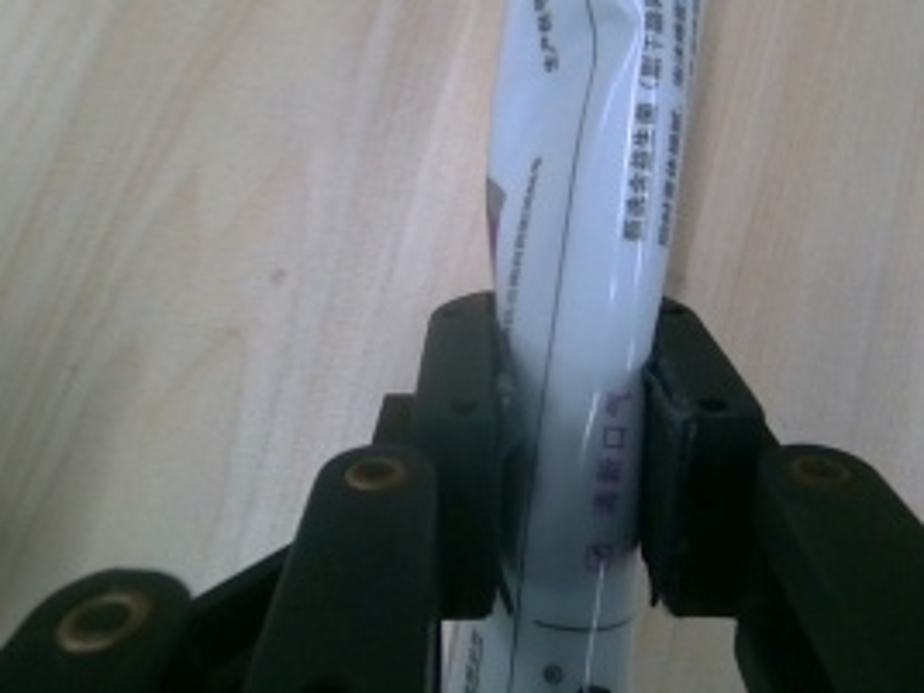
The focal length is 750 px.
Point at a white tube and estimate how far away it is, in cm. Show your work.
Position in the image: (591, 112)
Edge pixels: (497, 297), (655, 314)
Size in pixels = sqrt((655 - 497)**2 + (314 - 297)**2) = 159 px
Real size ~ 1.9 cm
Distance from the camera = focal length * real size / size in pixels = 750 * 1.9 / 159 = 9.0 cm
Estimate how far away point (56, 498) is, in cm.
15.5
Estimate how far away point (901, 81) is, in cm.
17.6
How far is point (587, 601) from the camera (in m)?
0.087
